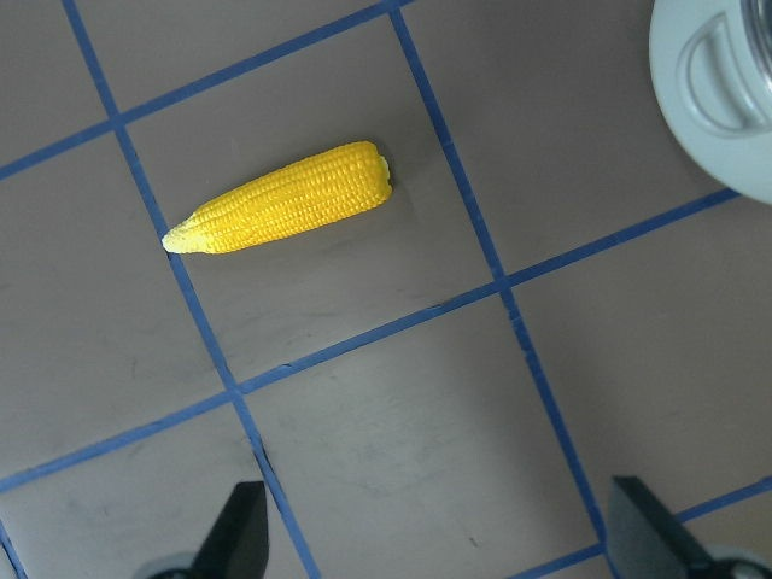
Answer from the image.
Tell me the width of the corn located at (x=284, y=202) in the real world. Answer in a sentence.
I'd put it at 4.8 cm.
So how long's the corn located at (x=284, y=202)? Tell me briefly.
About 18.6 cm.
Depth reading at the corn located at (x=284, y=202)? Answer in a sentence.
That's 40.9 cm.
